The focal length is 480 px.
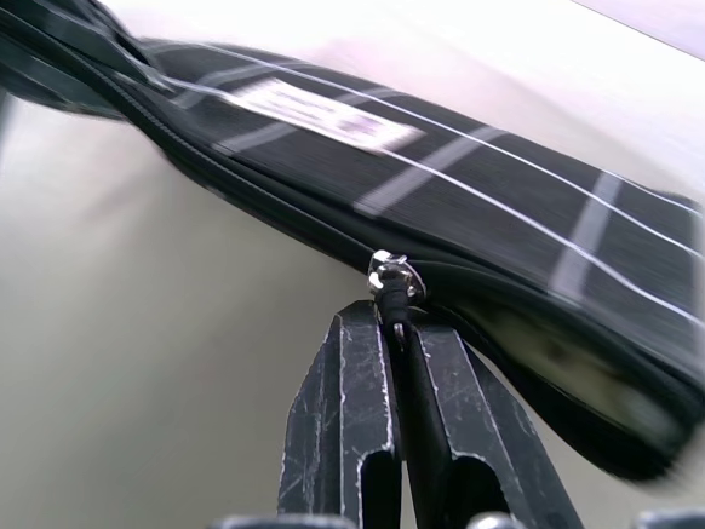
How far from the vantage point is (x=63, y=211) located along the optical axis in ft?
0.680

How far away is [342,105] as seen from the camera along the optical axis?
0.154 m

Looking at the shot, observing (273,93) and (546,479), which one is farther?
(273,93)

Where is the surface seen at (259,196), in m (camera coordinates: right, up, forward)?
(-0.020, 0.015, 0.105)

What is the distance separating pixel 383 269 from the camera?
91mm

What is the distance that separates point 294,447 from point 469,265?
5.0 cm

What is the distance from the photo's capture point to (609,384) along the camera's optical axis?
80 millimetres

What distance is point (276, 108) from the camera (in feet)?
0.473

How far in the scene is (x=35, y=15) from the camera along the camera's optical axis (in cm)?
11.7

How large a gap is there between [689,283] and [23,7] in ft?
0.578

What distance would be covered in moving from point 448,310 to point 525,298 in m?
0.014

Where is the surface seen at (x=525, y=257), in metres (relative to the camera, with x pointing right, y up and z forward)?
(0.036, 0.001, 0.099)

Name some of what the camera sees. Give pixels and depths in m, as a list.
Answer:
- silver slider (393,272): 0.091 m

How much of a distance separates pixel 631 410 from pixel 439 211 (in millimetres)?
54

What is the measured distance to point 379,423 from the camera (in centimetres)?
6.0

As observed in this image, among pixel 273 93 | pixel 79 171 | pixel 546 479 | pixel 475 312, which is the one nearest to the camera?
pixel 546 479

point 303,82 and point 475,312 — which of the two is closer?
point 475,312

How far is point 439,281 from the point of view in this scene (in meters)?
0.091
